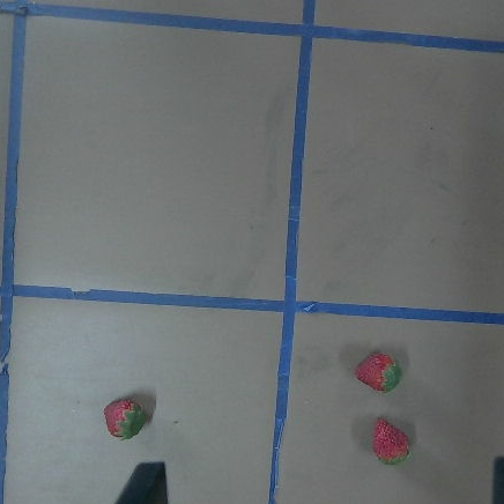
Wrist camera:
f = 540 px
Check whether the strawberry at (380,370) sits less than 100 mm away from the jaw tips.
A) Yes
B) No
B
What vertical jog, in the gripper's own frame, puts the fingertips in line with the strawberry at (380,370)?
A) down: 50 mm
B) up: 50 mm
A
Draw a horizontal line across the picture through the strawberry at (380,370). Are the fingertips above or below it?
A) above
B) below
B
